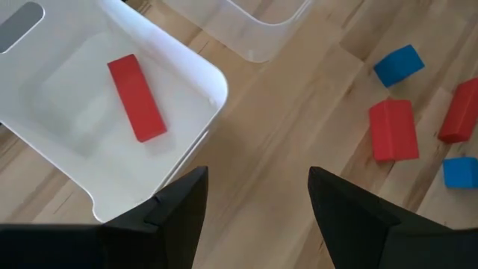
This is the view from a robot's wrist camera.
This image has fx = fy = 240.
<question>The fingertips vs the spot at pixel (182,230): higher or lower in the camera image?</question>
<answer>higher</answer>
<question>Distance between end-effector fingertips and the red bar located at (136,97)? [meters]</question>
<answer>0.190</answer>
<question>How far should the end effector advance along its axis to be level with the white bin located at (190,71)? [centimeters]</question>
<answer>13.5</answer>
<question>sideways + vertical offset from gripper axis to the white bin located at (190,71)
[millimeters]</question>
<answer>left by 58, up by 36</answer>
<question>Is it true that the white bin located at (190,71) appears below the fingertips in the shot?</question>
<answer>no</answer>
